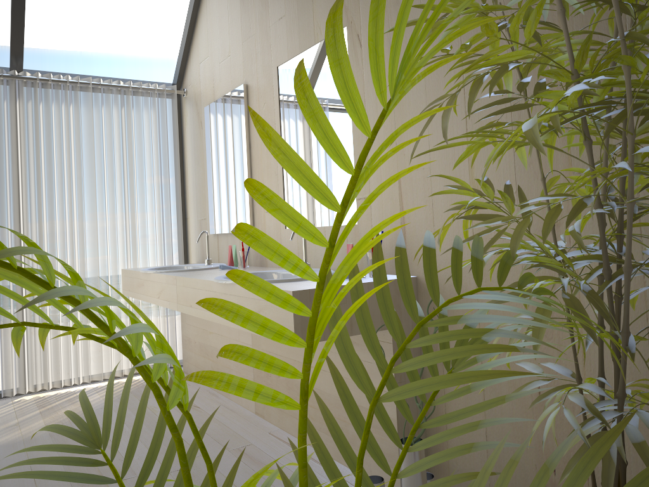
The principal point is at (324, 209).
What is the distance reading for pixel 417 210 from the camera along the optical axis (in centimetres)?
208

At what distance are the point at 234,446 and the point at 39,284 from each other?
93.1 inches

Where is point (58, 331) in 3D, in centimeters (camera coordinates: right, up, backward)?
(-173, -80, -366)

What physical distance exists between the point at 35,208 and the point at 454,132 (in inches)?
116

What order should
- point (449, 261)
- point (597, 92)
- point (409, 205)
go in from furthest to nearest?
1. point (409, 205)
2. point (449, 261)
3. point (597, 92)

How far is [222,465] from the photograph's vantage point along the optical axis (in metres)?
2.36

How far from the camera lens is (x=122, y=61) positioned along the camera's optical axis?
1367 centimetres

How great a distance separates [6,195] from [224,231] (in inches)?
54.8

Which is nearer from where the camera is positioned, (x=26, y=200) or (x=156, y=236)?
(x=26, y=200)

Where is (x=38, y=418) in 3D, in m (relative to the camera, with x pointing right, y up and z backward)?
(-1.59, -1.17, -3.13)

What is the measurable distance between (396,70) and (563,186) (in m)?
0.91

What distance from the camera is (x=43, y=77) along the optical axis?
3.71 m

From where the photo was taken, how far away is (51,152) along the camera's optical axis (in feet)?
12.2

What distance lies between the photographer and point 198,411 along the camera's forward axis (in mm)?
3115

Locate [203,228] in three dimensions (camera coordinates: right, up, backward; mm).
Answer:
(-856, -133, -3977)

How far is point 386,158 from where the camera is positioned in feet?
1.63

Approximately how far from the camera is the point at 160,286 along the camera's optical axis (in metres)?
3.07

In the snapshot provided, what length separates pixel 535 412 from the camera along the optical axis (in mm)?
1664

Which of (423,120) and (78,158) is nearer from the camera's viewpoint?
(423,120)

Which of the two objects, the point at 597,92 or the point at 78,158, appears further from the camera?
the point at 78,158

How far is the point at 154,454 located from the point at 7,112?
3.63 meters

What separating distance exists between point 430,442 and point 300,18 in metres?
2.48

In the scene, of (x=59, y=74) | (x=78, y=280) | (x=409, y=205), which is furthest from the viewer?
(x=59, y=74)
